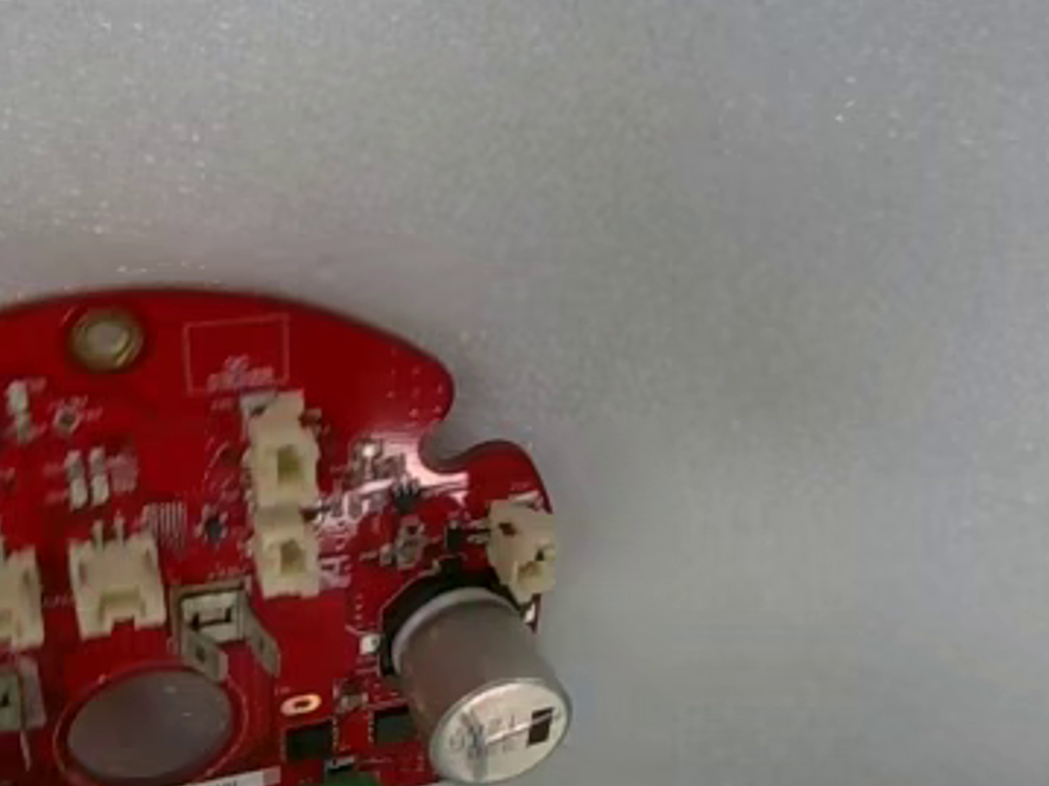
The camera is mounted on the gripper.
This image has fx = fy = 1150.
Question: If the image were flipped top to bottom before planning, on which side, right or left, would the red circuit board located at (168, 442) appear?
a: left
b: right
Answer: a: left

Question: Suppose the image were accidentally flipped left-to-right. On which side of centre would the red circuit board located at (168, 442) then be, left or right?
a: right
b: left
Answer: a: right

